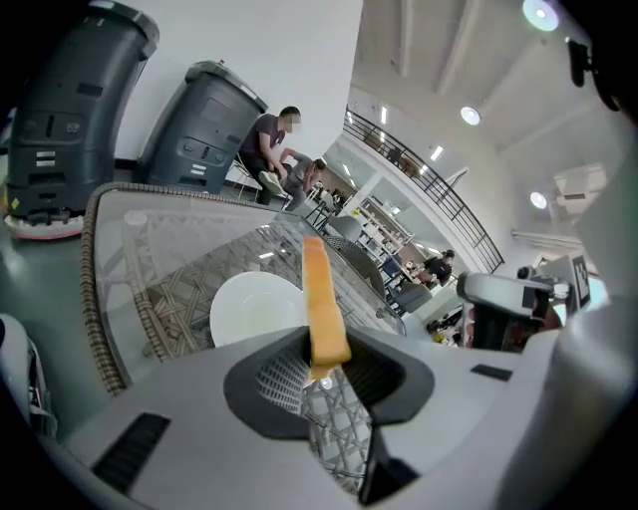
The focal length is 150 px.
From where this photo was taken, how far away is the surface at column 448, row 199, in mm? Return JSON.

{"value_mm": 3926}

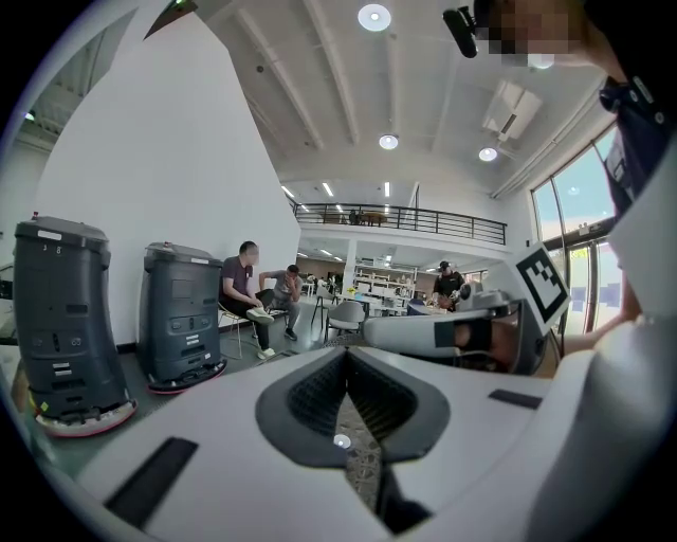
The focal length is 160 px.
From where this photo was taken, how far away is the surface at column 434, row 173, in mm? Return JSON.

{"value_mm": 4744}

